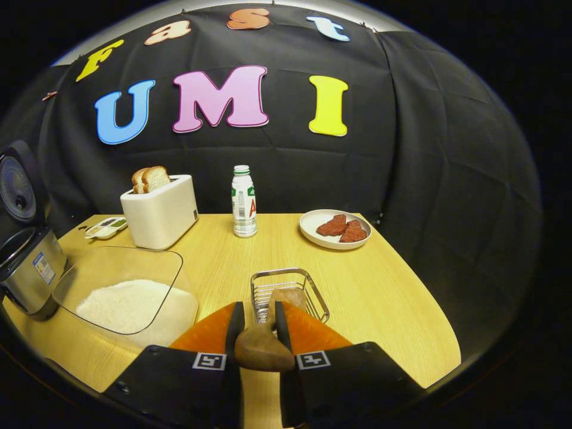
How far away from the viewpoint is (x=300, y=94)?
605 millimetres

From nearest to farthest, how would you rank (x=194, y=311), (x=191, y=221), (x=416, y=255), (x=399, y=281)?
1. (x=194, y=311)
2. (x=399, y=281)
3. (x=191, y=221)
4. (x=416, y=255)

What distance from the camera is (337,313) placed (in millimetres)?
279

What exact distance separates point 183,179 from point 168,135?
0.281m

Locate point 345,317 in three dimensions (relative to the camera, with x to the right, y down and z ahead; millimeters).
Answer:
(106, 193, 268)

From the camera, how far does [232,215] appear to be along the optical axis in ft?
2.027

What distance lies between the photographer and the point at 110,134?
1.552 ft

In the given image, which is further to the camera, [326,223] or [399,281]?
[326,223]

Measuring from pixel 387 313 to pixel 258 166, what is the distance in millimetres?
640

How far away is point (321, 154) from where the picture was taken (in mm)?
712

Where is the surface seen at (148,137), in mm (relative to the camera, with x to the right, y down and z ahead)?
(-514, -345, 541)

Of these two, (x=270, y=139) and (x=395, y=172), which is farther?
(x=395, y=172)

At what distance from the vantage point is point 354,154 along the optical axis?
739mm

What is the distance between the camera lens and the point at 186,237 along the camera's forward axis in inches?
18.67

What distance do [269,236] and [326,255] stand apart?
0.531 feet

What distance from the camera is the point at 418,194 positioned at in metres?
0.713

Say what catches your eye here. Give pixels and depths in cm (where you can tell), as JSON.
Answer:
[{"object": "rice cooker", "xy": [28, 269]}, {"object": "wire chopstick holder", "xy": [257, 280]}, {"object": "wooden spoon", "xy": [260, 351]}, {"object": "wooden table", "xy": [388, 297], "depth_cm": 30.7}, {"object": "small bottle", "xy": [243, 202], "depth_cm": 45.4}, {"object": "small divided dish", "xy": [105, 227], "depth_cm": 43.0}]

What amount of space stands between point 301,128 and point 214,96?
0.357 metres
